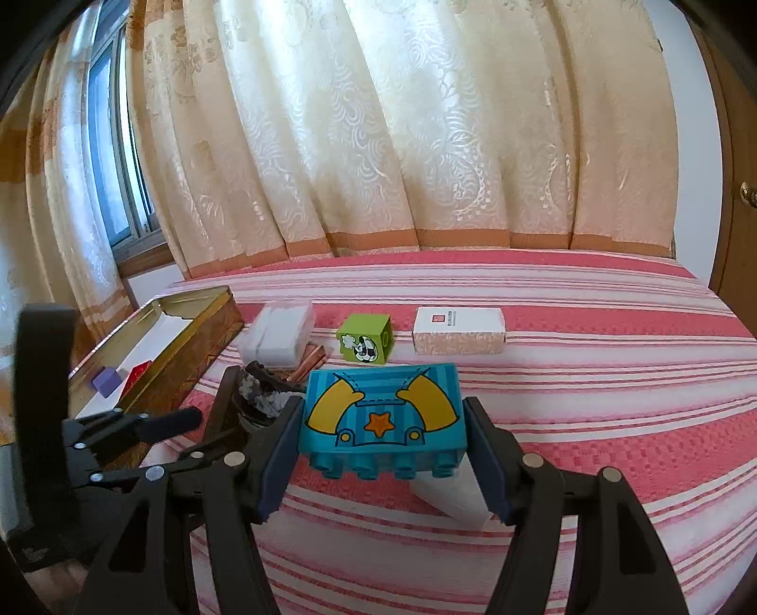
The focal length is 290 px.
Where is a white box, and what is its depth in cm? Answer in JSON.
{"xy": [443, 329], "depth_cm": 23.5}
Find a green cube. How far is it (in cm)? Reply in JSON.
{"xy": [366, 340], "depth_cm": 23.8}
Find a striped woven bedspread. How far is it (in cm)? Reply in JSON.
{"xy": [624, 366], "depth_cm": 18.7}
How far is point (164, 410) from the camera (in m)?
0.21
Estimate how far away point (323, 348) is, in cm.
25.7
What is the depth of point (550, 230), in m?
0.40
